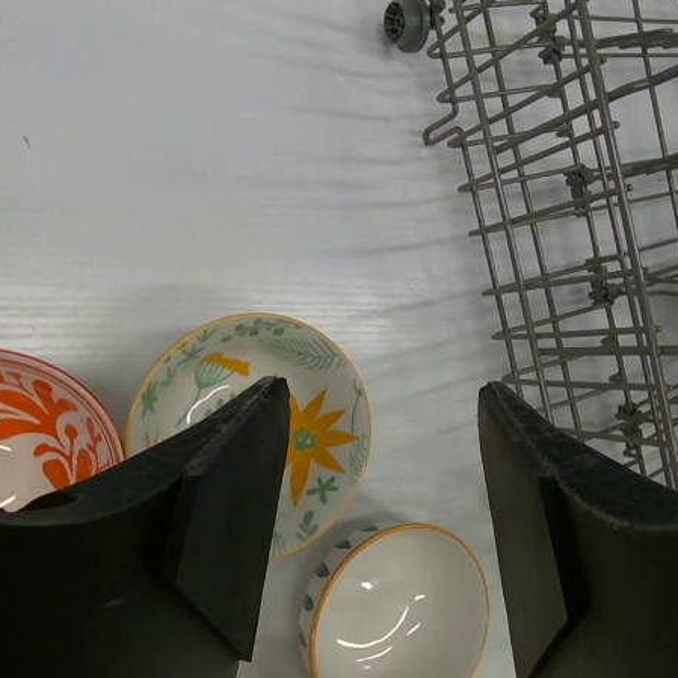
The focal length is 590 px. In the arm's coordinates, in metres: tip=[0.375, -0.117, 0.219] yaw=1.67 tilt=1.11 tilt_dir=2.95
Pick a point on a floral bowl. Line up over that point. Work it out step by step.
Floral bowl: pixel (396, 598)
Spot straight below the gripper: (214, 399)
Offset right in the image: about 0.110 m
Offset up in the image: about -0.119 m
Image right, in the arm's axes = (cos(yaw), sin(yaw)) = (cos(1.67), sin(1.67)) = (-0.099, 0.995)
Image up, in the arm's axes = (-sin(yaw), cos(yaw)) = (-0.995, -0.099)
Move = offset right * image right + offset up * image up = 0.110 * (-0.099, 0.995) + (-0.119) * (-0.995, -0.099) = (0.108, 0.121) m
Goal = tip + move = (0.375, -0.117) + (0.108, 0.121) = (0.483, 0.004) m
Distance to move = sqrt(0.108^2 + 0.121^2) = 0.162 m
Lined up to begin with (within 0.02 m)? 0.162 >= 0.02, so no
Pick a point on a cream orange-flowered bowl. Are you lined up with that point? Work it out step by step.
Cream orange-flowered bowl: pixel (14, 429)
Spot straight below the gripper: (214, 399)
Offset right in the image: about -0.091 m
Offset up in the image: about -0.014 m
Image right, in the arm's axes = (cos(yaw), sin(yaw)) = (cos(1.67), sin(1.67)) = (-0.099, 0.995)
Image up, in the arm's axes = (-sin(yaw), cos(yaw)) = (-0.995, -0.099)
Move = offset right * image right + offset up * image up = -0.091 * (-0.099, 0.995) + (-0.014) * (-0.995, -0.099) = (0.023, -0.089) m
Goal = tip + move = (0.375, -0.117) + (0.023, -0.089) = (0.398, -0.206) m
Distance to move = sqrt(0.023^2 + (-0.089)^2) = 0.092 m
Lined up (within 0.02 m)? 0.092 >= 0.02, so no
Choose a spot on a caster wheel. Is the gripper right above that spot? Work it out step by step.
Caster wheel: pixel (406, 14)
Spot straight below the gripper: (214, 399)
Offset right in the image: about 0.098 m
Offset up in the image: about 0.237 m
Image right, in the arm's axes = (cos(yaw), sin(yaw)) = (cos(1.67), sin(1.67)) = (-0.099, 0.995)
Image up, in the arm's axes = (-sin(yaw), cos(yaw)) = (-0.995, -0.099)
Move = offset right * image right + offset up * image up = 0.098 * (-0.099, 0.995) + 0.237 * (-0.995, -0.099) = (-0.246, 0.074) m
Goal = tip + move = (0.375, -0.117) + (-0.246, 0.074) = (0.129, -0.043) m
Distance to move = sqrt((-0.246)^2 + 0.074^2) = 0.257 m
Lined up (within 0.02 m)? 0.257 >= 0.02, so no
